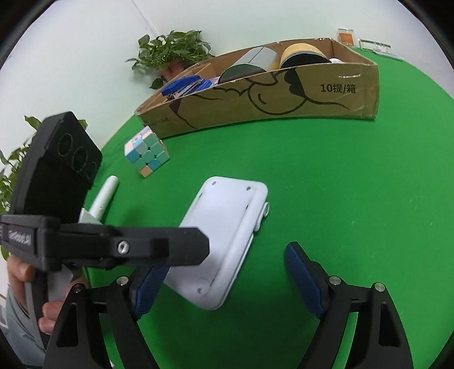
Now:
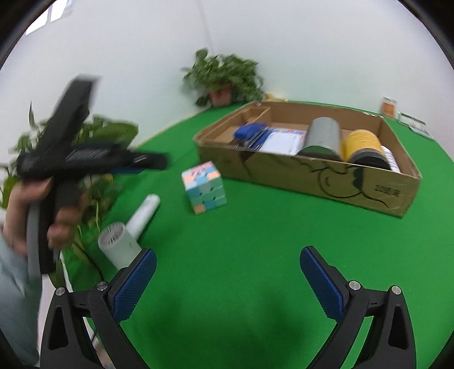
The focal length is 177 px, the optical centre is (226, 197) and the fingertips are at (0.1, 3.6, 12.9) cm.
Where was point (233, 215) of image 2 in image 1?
[176, 166]
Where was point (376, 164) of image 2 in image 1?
[310, 62]
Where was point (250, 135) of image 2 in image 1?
[181, 87]
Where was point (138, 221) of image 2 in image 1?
[98, 201]
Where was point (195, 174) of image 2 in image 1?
[133, 141]
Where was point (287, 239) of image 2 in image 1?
[227, 170]
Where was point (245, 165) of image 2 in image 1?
[179, 116]
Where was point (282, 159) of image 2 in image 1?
[207, 94]
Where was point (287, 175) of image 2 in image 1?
[219, 109]
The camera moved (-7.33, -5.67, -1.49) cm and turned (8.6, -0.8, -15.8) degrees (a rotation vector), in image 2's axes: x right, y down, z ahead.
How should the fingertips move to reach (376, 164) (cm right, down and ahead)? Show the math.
In image 1: (310, 62)
Lens distortion: too large to triangulate
Estimated depth ≈ 18.2 cm
Right of the camera ≈ 21.6 cm
Down from the camera ≈ -4.8 cm
From the fingertips = (right, down, depth) − fingertips = (21.6, -4.8, 18.2) − (0.1, 3.6, 12.9) = (21.5, -8.4, 5.3) cm
Between the fingers? no
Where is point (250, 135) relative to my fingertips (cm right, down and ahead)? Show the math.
In image 1: (181, 87)
Lens distortion: too large to triangulate
Estimated depth ≈ 30.5 cm
Right of the camera ≈ 4.4 cm
Down from the camera ≈ -11.2 cm
From the fingertips = (right, down, depth) − fingertips = (4.4, -11.2, 30.5) − (0.1, 3.6, 12.9) = (4.3, -14.8, 17.6) cm
Between the fingers? no
